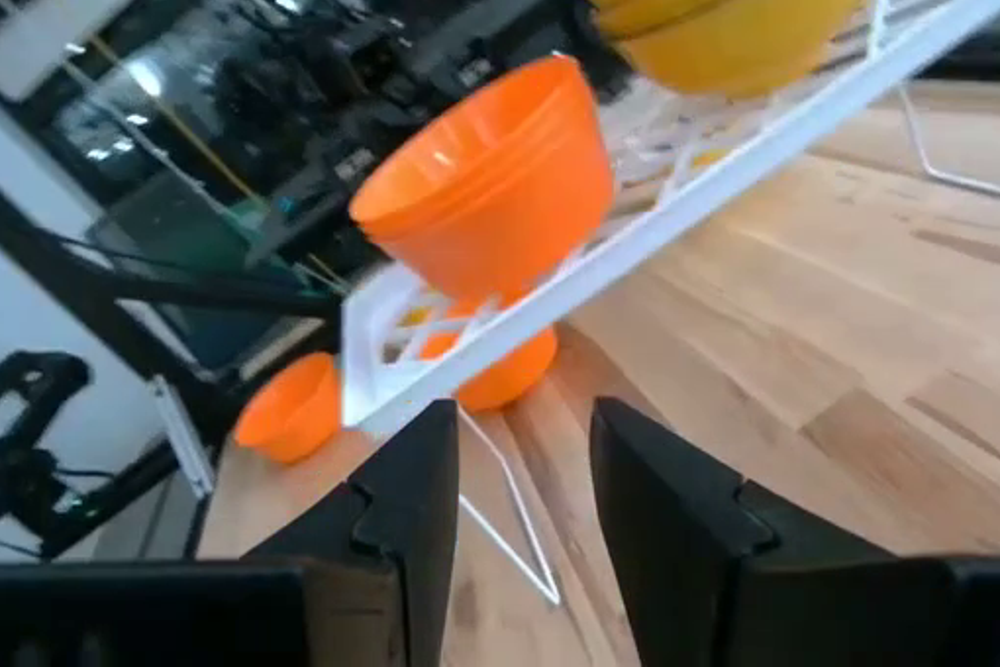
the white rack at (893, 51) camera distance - 233 millimetres
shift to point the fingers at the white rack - right: 149 millimetres, then up: 66 millimetres
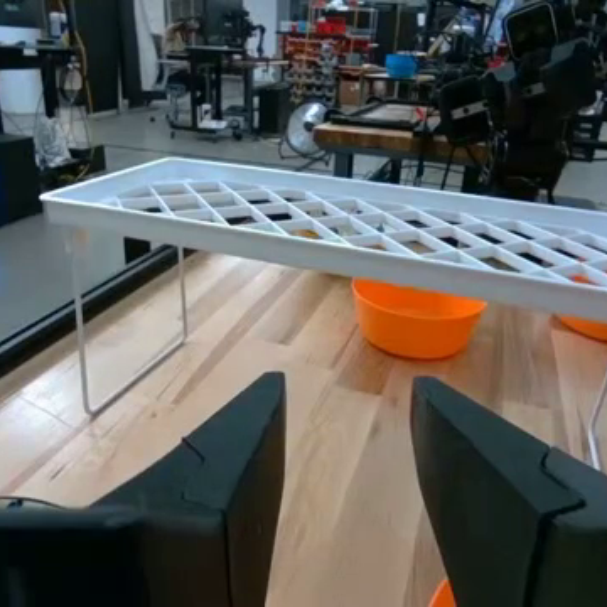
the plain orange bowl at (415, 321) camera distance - 441 millimetres
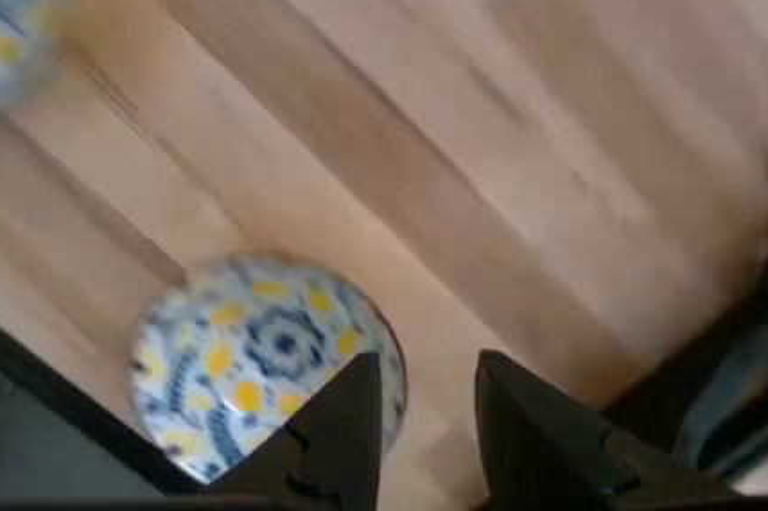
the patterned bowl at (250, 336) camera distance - 264 millimetres
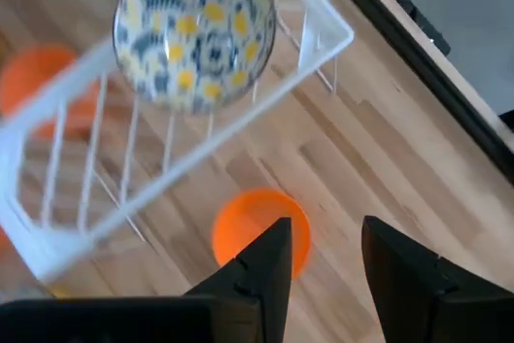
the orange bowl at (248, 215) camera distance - 410 millimetres
